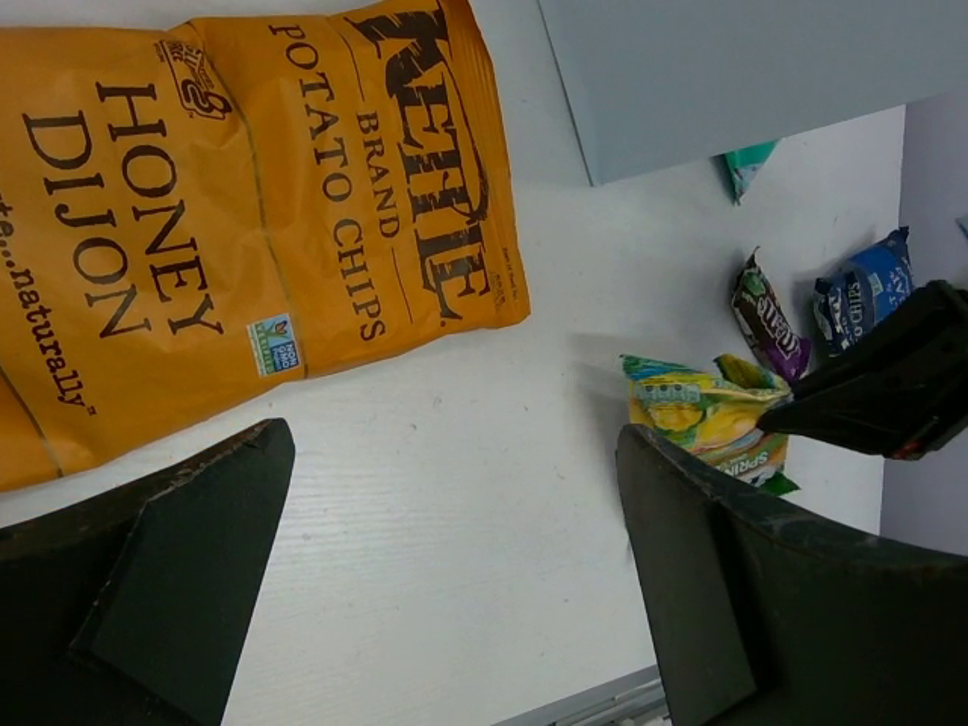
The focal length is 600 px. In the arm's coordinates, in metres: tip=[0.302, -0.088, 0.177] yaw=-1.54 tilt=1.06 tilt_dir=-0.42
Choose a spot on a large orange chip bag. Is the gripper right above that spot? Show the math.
Large orange chip bag: at (250, 204)
Going straight down, the gripper lands at: (253, 408)
Offset right in the image ≈ -0.018 m
Offset up in the image ≈ 0.081 m
Image right, in the arm's axes = (cos(yaw), sin(yaw)) = (cos(-1.54), sin(-1.54)) = (0.031, -1.000)
Image up, in the arm's axes = (-sin(yaw), cos(yaw)) = (1.000, 0.031)
Move = offset right * image right + offset up * image up = -0.018 * (0.031, -1.000) + 0.081 * (1.000, 0.031) = (0.080, 0.021) m
Goal = tip + move = (0.302, -0.088) + (0.080, 0.021) = (0.382, -0.067) m
Distance to move = sqrt(0.080^2 + 0.021^2) = 0.083 m
Lined up (within 0.02 m)? 0.083 >= 0.02, so no
